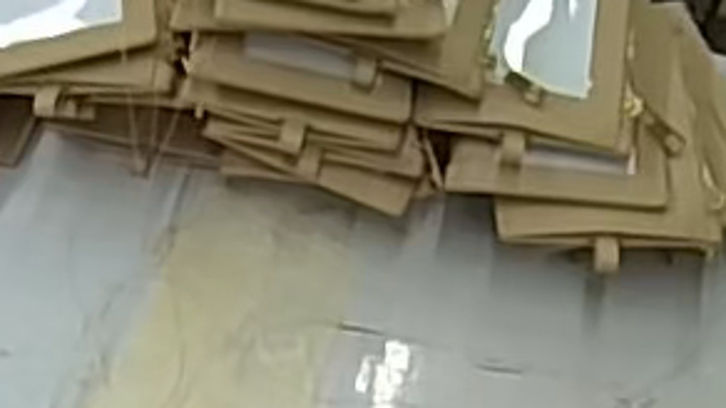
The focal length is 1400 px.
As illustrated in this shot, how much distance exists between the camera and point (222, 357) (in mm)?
457

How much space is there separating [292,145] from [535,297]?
0.105 meters

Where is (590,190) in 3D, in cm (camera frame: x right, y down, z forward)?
(7.6, -0.5, 47.1)

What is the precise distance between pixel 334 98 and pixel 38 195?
118 millimetres

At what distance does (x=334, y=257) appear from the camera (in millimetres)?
493

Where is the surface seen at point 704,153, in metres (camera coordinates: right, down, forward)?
(0.118, -0.018, 0.492)

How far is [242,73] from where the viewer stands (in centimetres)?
45.9

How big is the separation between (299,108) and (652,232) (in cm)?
12.4

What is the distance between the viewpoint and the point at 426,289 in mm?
490

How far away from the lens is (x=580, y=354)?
0.477 metres

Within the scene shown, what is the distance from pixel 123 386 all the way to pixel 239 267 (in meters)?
0.063

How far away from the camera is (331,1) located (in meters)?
0.433

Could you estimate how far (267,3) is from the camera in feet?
1.441

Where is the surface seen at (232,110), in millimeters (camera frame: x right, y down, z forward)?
(-43, -31, 463)

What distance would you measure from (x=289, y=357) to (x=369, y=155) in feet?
0.236

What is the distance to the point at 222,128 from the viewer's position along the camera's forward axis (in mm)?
469

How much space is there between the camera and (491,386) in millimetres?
461

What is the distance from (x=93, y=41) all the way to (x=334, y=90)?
8.2cm
